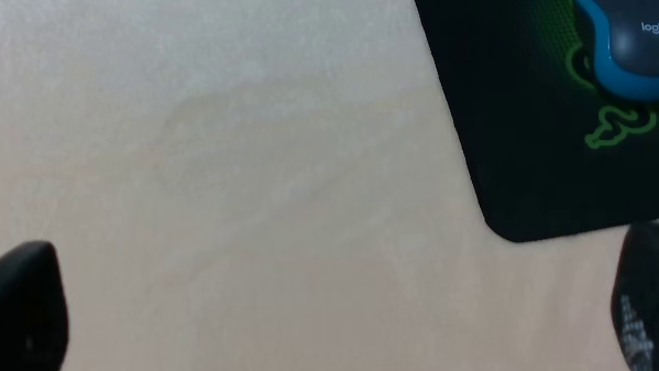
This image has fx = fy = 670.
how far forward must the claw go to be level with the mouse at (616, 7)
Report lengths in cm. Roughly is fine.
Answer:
It's 29 cm.
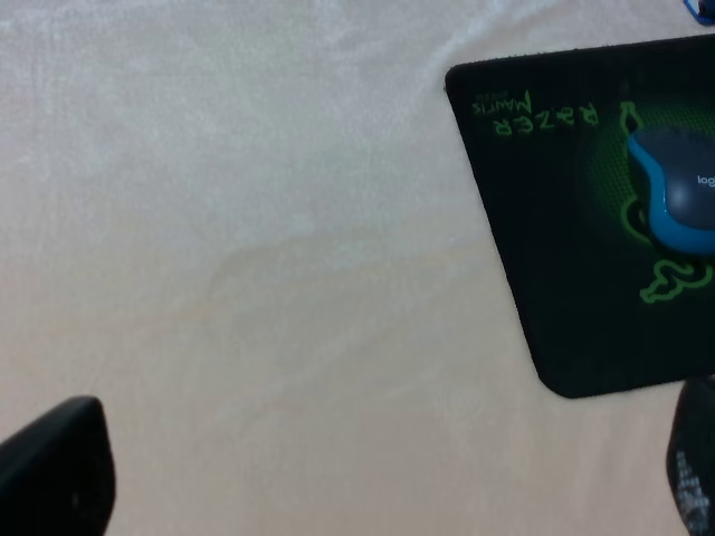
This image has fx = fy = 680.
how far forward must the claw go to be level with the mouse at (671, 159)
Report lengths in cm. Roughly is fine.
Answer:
It's 29 cm.
